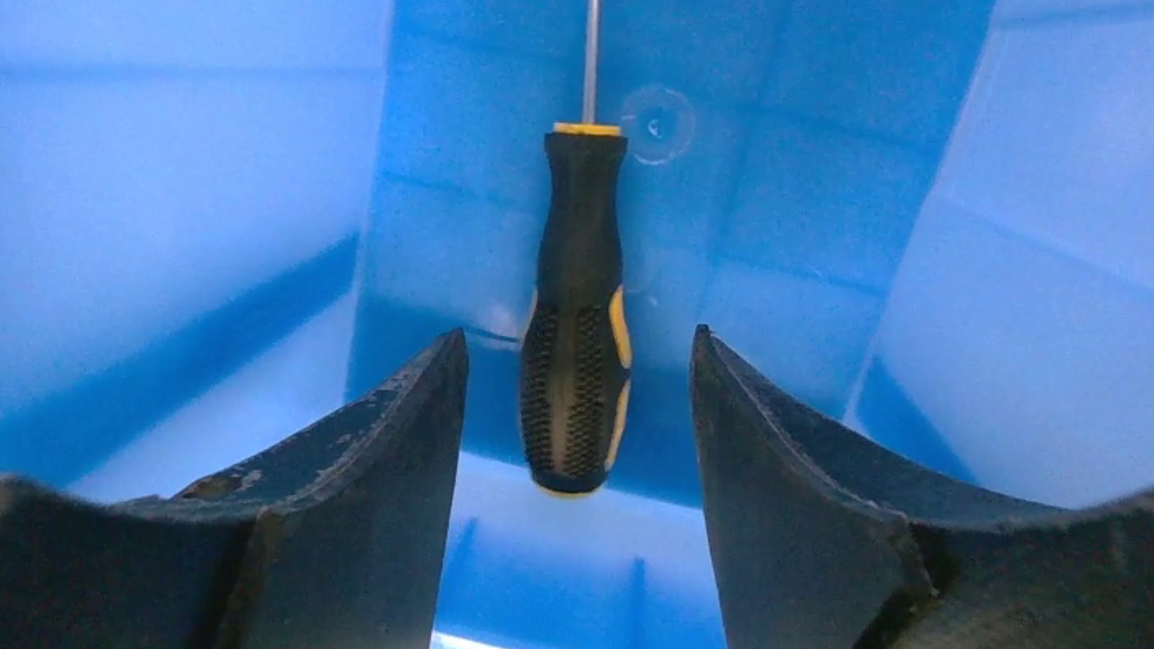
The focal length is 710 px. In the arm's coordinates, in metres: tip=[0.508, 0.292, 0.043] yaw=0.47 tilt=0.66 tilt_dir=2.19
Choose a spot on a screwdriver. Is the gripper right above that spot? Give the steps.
Screwdriver: at (577, 317)
Spot straight below the gripper: (580, 339)
Offset right in the picture ≈ 0.000 m
Offset up in the picture ≈ 0.004 m
Picture right, in the arm's axes = (cos(yaw), sin(yaw)) = (cos(0.47), sin(0.47)) = (0.892, 0.453)
Picture up, in the arm's axes = (-sin(yaw), cos(yaw)) = (-0.453, 0.892)
Move = offset right × picture right + offset up × picture up = 0.000 × (0.892, 0.453) + 0.004 × (-0.453, 0.892) = (-0.002, 0.004) m
Goal = tip + move = (0.508, 0.292) + (-0.002, 0.004) = (0.506, 0.296) m
Length of the move = √((-0.002)² + 0.004²) = 0.004 m
Lined up (within 0.02 m)? 0.004 < 0.02, so yes
